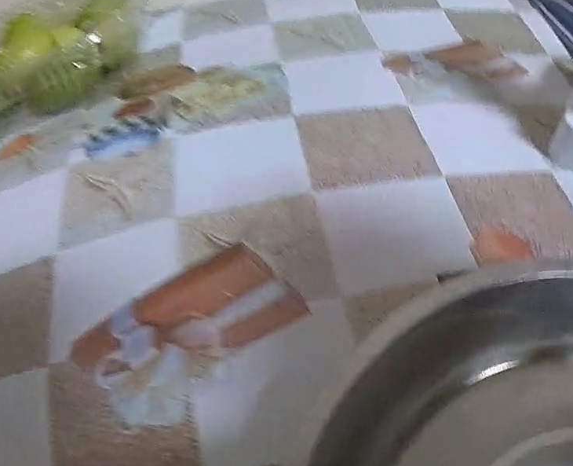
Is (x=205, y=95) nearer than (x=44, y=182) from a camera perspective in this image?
No

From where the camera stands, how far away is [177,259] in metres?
0.219

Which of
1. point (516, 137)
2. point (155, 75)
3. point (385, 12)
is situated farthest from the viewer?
point (385, 12)

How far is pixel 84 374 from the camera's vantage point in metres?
0.190

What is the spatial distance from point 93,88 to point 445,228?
0.254 metres

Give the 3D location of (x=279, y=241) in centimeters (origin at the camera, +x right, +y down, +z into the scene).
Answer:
(-0.3, 0.4, 22.1)

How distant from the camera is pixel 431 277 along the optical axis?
0.664 feet

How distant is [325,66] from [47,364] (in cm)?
23.7

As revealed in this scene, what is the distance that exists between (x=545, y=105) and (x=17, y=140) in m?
0.353

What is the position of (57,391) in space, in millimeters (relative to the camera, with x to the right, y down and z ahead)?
(-102, 60, 186)

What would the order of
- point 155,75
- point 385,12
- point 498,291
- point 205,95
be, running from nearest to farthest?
point 498,291 < point 205,95 < point 155,75 < point 385,12

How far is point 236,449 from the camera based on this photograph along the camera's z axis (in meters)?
0.165

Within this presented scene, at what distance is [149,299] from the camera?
0.208 m

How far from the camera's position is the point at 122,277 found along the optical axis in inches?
8.55

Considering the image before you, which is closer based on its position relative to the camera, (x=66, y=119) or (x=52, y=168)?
(x=52, y=168)

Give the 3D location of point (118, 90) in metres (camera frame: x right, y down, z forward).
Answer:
(-0.118, -0.105, 0.317)

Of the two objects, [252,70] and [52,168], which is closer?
[52,168]

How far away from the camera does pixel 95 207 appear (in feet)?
0.811

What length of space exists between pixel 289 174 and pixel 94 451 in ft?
0.517

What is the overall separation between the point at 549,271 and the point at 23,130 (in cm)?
33.5

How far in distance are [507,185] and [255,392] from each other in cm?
16.6

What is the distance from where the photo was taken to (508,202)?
9.00 inches

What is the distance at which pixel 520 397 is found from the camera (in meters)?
0.164
